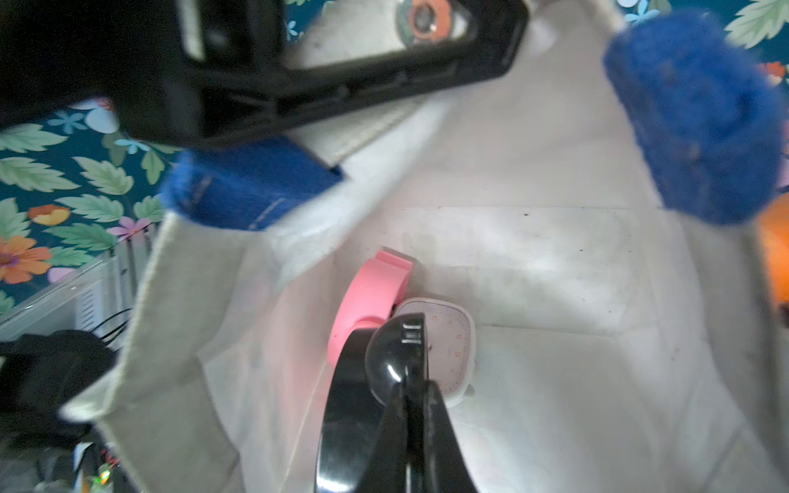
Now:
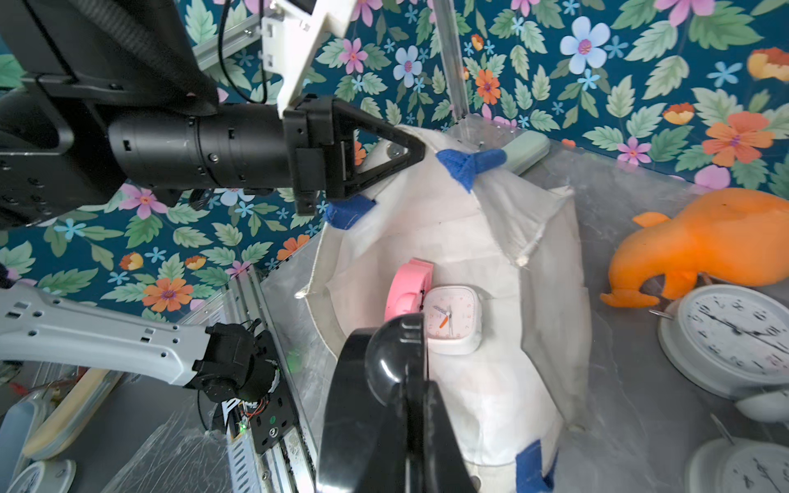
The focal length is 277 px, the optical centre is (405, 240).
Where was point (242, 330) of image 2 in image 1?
[85, 345]
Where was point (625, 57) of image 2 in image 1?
out of view
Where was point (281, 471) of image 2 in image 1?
out of view
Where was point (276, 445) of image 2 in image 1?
out of view
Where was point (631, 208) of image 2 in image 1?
hidden
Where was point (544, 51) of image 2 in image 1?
out of view
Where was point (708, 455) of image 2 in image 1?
out of view
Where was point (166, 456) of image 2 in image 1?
out of view
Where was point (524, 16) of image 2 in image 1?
out of view
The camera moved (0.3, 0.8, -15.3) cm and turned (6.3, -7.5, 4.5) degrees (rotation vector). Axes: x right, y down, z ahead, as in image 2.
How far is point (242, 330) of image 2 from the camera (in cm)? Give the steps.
In image 1: (85, 345)
Lens distortion: small
Corrected for the turn = (85, 345) rotated by (-6.3, 7.5, -4.5) degrees = (155, 387)
Parallax in x = 155 - 242 = -87 px
Pixels from centre = 155 - 405 = -250 px
Depth = (focal length × move right - pixels from centre × move ahead) / parallax = (277 × 0.3 - (-250) × (-15.3)) / (-87) = (83.1 - 3825) / (-87) = -3741.9 / (-87) = 43.0 cm
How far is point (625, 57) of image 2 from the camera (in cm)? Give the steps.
In image 1: out of view, so can't triangulate
Depth by eye ≈ 44.9 cm
